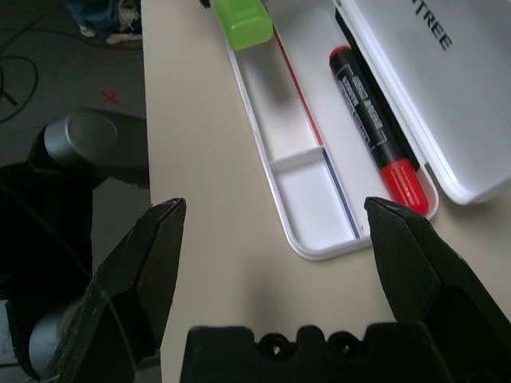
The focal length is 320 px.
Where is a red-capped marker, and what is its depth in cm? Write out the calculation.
Pixel: (398, 173)
Endpoints: (364, 139), (389, 127)
Apparent size = √((389 − 364)² + (139 − 127)²) = 28 px
True size ≈ 1.6 cm
Depth = focal length × true size / apparent size = 320 × 1.6 / 28 = 18.3 cm
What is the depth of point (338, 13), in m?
0.227
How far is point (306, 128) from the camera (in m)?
0.210
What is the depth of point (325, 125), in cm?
20.6
